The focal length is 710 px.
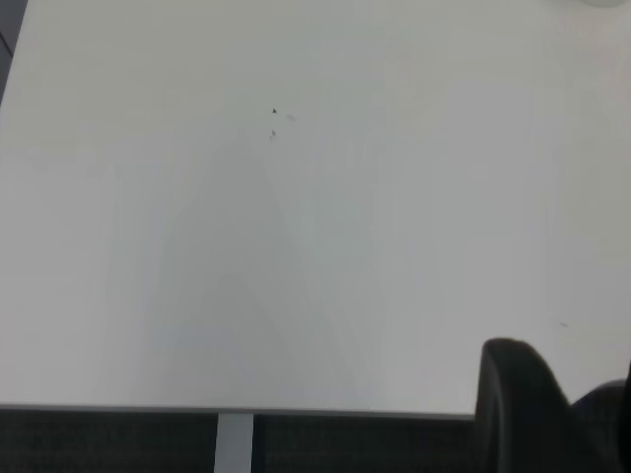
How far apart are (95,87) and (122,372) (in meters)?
0.234

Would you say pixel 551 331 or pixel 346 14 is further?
pixel 346 14

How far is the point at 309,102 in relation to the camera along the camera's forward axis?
0.563 metres

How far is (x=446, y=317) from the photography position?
1.609ft

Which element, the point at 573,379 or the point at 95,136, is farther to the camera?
the point at 95,136

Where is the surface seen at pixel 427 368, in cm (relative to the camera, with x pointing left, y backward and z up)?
(-7.4, -47.5, -8.8)

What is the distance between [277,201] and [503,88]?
0.673ft

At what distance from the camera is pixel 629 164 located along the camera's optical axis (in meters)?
0.542

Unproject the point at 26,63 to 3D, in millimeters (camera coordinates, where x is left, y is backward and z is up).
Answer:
(234, -576, 140)

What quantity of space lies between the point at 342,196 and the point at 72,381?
0.742 ft

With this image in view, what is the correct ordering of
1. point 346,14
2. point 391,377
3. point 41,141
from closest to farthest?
point 391,377 → point 41,141 → point 346,14

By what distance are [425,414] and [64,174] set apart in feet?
1.029

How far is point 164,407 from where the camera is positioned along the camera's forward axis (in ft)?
1.525

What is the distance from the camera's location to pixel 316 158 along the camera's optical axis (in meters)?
0.542

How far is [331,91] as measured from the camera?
56.8cm

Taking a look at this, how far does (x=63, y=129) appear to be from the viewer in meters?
0.551

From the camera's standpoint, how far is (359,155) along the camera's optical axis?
0.543 m

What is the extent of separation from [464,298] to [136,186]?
25.2cm

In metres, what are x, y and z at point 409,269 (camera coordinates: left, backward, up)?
(-0.067, -0.505, -0.023)

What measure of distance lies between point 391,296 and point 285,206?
0.338 feet

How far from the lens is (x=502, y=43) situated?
589 mm

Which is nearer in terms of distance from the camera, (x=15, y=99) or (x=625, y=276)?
(x=625, y=276)

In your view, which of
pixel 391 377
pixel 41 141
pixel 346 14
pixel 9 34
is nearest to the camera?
pixel 391 377
